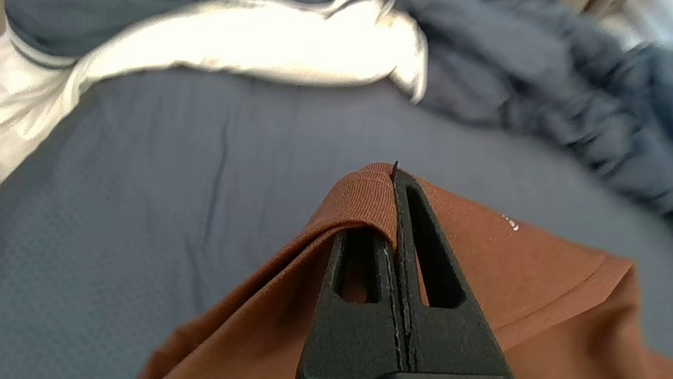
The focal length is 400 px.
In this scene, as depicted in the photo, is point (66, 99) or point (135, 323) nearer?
point (135, 323)

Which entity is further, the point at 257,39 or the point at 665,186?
the point at 665,186

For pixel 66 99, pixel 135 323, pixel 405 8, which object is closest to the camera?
pixel 135 323

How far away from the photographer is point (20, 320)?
0.293 meters

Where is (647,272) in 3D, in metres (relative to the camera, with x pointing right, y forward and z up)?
(0.562, 0.691, -0.151)

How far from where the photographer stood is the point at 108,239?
0.352 meters

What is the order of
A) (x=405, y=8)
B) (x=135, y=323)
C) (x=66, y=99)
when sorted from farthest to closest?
1. (x=405, y=8)
2. (x=66, y=99)
3. (x=135, y=323)

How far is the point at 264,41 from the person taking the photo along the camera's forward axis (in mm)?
531

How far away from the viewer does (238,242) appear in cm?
41.1

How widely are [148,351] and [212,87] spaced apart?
1.043ft

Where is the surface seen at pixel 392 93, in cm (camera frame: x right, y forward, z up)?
(9.3, 65.8, 15.8)

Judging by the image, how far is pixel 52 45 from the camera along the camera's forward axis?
0.457 m

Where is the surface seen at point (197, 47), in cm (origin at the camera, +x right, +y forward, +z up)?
(-17.4, 50.4, 17.8)

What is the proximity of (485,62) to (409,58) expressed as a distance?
0.146 m

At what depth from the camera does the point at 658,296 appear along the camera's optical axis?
66.6 centimetres

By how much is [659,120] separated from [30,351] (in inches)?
42.19

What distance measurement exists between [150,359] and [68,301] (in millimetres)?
78

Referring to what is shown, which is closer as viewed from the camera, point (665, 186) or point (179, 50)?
point (179, 50)

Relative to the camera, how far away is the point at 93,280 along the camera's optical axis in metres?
0.329

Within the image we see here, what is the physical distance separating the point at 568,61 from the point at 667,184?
32.1cm

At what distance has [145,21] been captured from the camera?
0.490 m

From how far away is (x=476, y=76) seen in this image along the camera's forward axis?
685mm

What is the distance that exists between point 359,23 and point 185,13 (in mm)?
245
